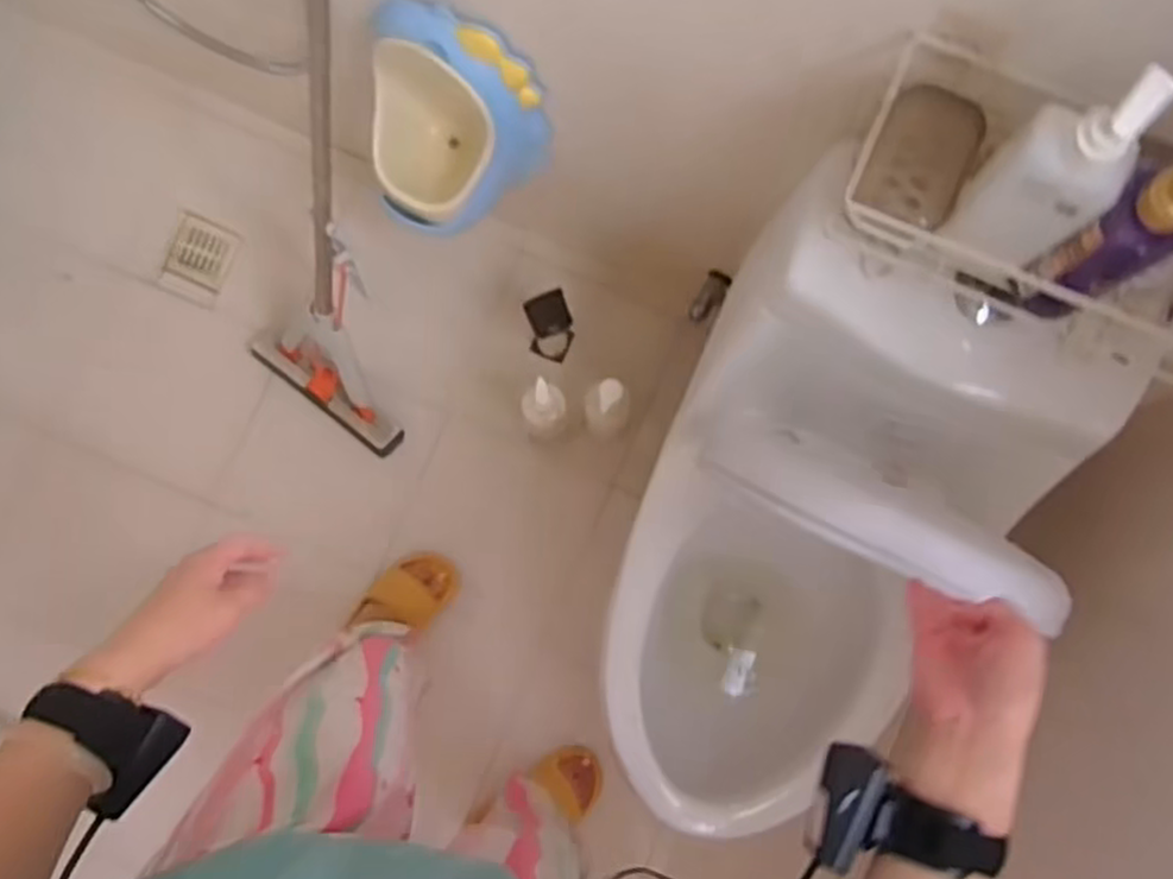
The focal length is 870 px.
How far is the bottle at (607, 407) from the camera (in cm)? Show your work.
Opposite edges: (607, 377), (607, 437)
Real span ~ 9.4 cm
Span in the image = 437 - 377 = 60 px
Depth = focal length * real span / span in the image = 870 * 9.4 / 60 = 136.3 cm
